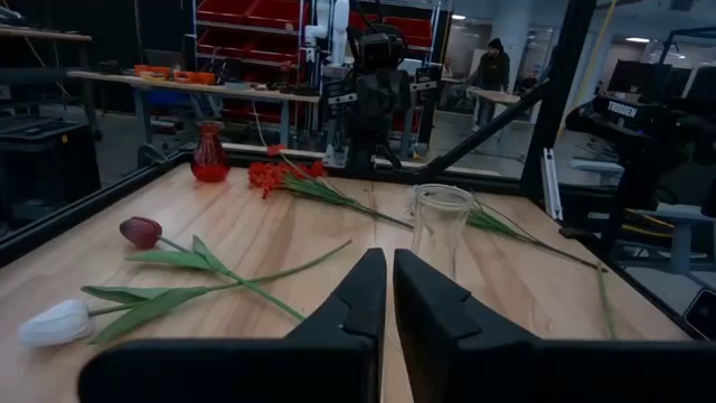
Q: Which object has the greater depth, pixel x=412, y=258 or pixel x=72, y=284?
[A] pixel x=72, y=284
[B] pixel x=412, y=258
A: A
Q: What is the distance between the camera and pixel x=26, y=310?
[A] 32 cm
[B] 13 cm
[C] 21 cm
A: A
Q: Which would the camera see as farther away: pixel x=128, y=239 or pixel x=628, y=58?
[A] pixel x=128, y=239
[B] pixel x=628, y=58
A: B
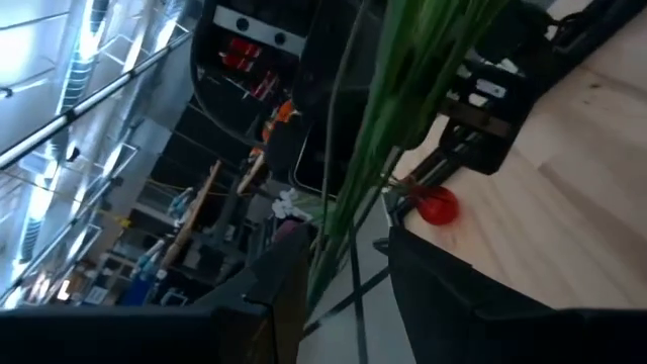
Q: Which object has the greater depth, pixel x=170, y=162 or pixel x=551, y=132?
[A] pixel x=170, y=162
[B] pixel x=551, y=132
A: A
Q: What is the distance between the camera and pixel x=187, y=160?
[A] 1018 cm
[B] 484 cm
A: B
Q: Which would the camera see as farther away: pixel x=95, y=129 or pixel x=177, y=283?
[A] pixel x=177, y=283
[B] pixel x=95, y=129
A: B
